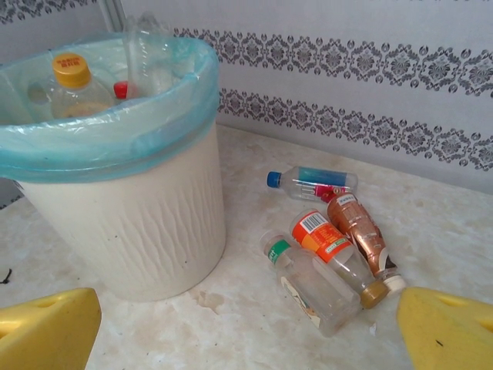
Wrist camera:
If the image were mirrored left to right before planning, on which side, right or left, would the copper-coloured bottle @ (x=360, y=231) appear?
Left.
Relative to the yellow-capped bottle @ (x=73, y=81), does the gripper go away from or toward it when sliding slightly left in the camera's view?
Toward.
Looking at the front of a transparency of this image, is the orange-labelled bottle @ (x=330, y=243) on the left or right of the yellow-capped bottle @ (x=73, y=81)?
Right.
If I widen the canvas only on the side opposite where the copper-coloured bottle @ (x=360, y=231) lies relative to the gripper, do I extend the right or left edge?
Left.
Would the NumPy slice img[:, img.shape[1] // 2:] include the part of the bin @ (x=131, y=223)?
No.
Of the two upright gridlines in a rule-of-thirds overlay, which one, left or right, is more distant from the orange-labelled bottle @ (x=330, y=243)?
Left.
